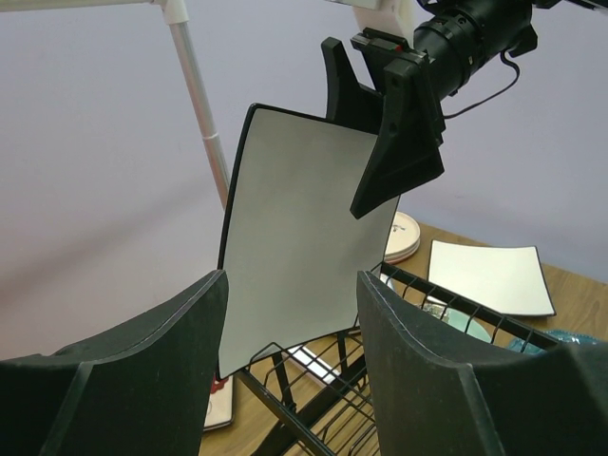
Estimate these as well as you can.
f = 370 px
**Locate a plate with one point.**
(294, 248)

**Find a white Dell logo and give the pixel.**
I don't see the white Dell logo anywhere in the frame.

